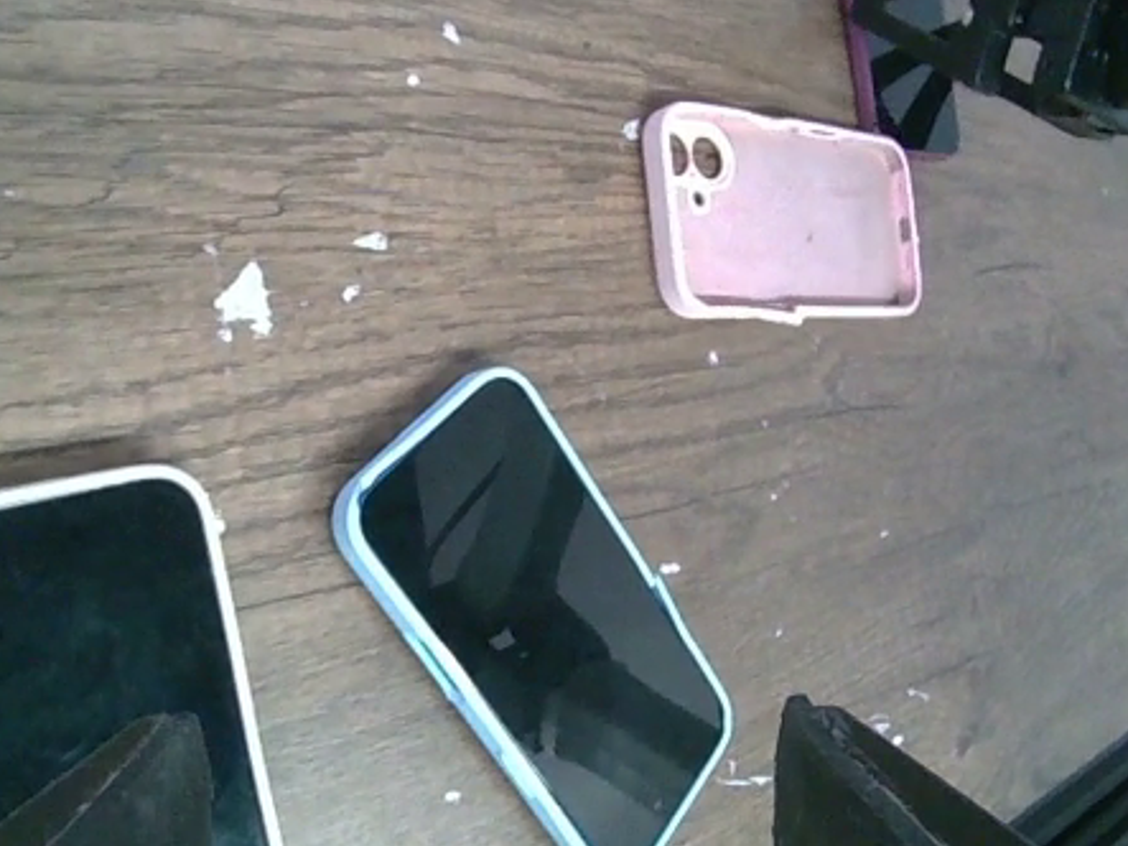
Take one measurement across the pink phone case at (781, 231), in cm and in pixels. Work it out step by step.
Actual span ≈ 8.2 cm
Endpoints: (781, 118), (781, 322)
Span in the image = 322 - 118 = 204 px
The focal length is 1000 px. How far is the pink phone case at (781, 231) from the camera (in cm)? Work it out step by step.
Distance = focal length · actual span / span in the image = 1000 · 8.2 / 204 = 40.2 cm
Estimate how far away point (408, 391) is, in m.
0.283
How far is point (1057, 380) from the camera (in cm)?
51.7
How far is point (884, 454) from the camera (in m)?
0.418
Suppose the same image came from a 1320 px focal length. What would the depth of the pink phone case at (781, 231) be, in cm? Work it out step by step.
Distance = focal length · actual span / span in the image = 1320 · 8.2 / 204 = 53.1 cm
